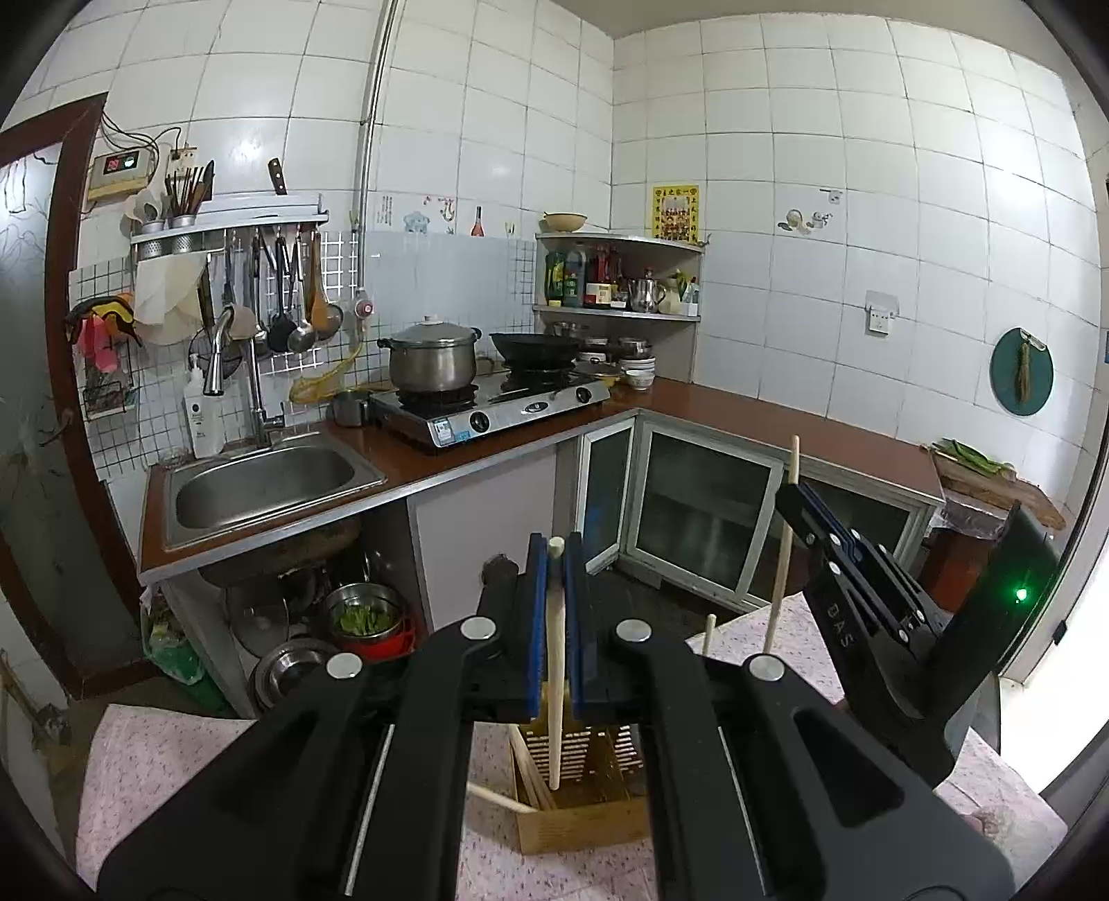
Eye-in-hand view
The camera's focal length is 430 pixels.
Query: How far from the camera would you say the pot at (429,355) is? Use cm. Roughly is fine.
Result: Around 106 cm.
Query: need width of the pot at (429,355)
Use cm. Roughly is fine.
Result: Around 23 cm.
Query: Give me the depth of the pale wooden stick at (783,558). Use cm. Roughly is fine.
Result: Around 22 cm.
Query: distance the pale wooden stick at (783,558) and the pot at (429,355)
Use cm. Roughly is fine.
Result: Around 100 cm.
